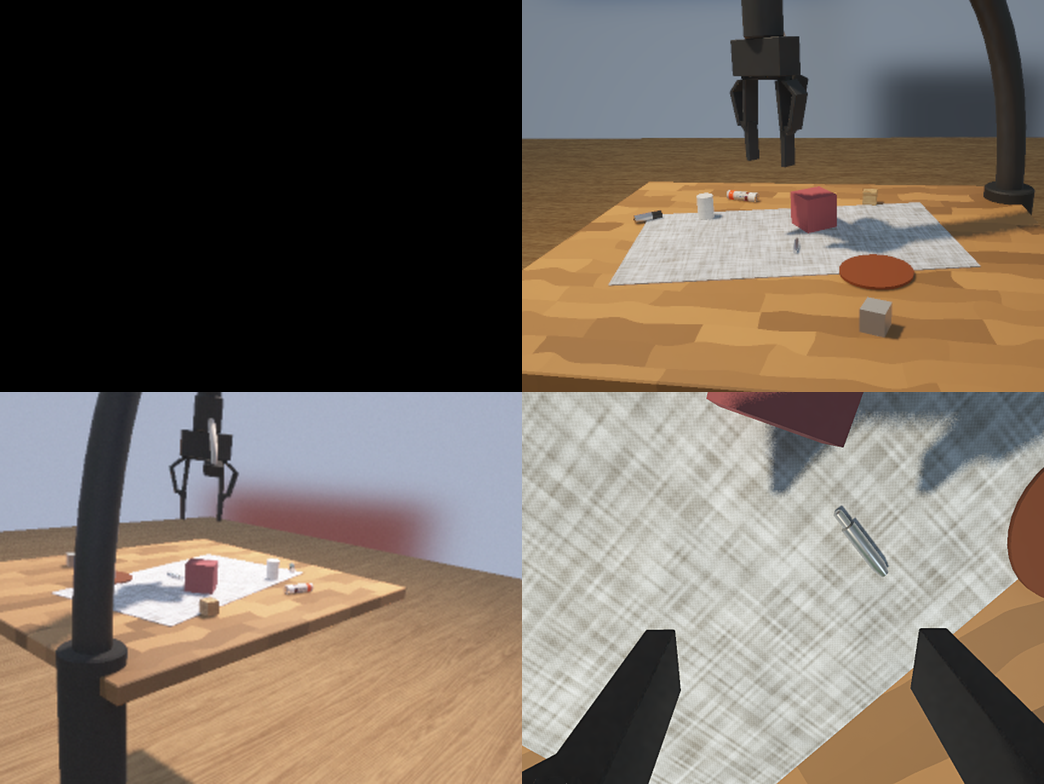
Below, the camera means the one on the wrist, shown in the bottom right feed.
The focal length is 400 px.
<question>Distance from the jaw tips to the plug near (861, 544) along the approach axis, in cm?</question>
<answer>12.1cm</answer>
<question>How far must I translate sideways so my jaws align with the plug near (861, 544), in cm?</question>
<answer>4.5cm to the right</answer>
